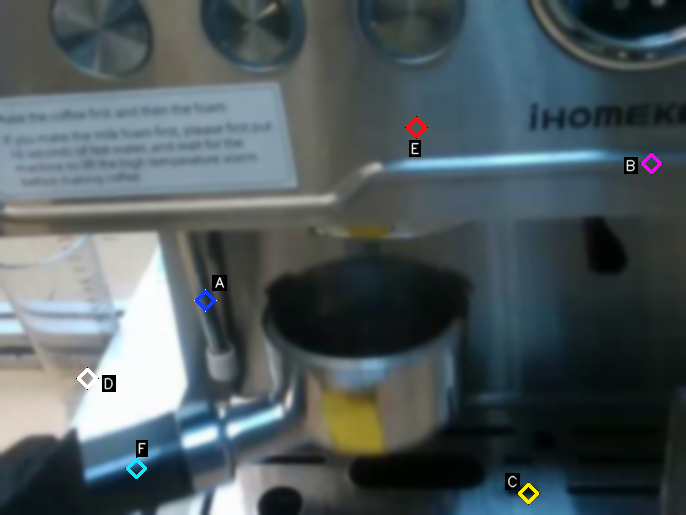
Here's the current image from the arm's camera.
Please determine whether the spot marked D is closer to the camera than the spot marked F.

no

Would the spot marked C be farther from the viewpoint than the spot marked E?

yes

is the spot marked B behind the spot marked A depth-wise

no

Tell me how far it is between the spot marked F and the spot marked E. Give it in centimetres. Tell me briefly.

About 12.1 centimeters.

